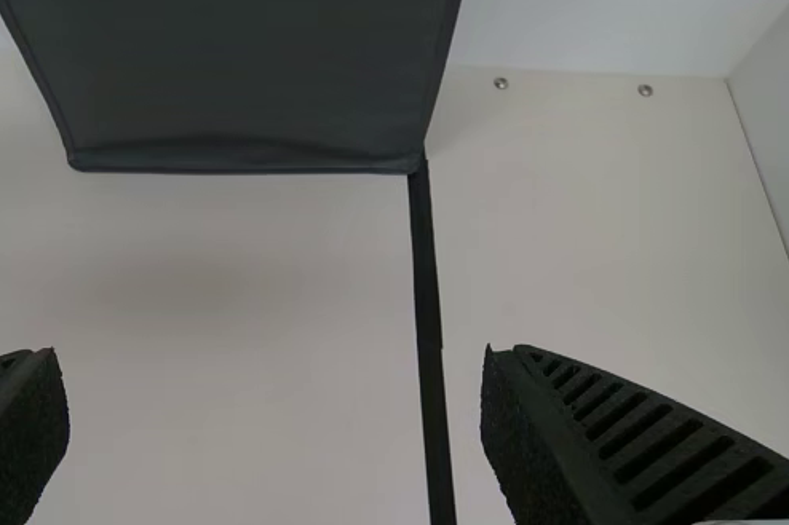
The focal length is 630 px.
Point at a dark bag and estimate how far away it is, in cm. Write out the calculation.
Pixel: (178, 55)
Endpoints: (24, 57), (444, 57)
Span in the image = 444 - 24 = 420 px
Actual span ≈ 28.9 cm
Distance = focal length · actual span / span in the image = 630 · 28.9 / 420 = 43.4 cm
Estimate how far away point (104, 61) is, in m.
0.423
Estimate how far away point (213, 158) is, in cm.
51.8
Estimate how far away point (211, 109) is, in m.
0.464
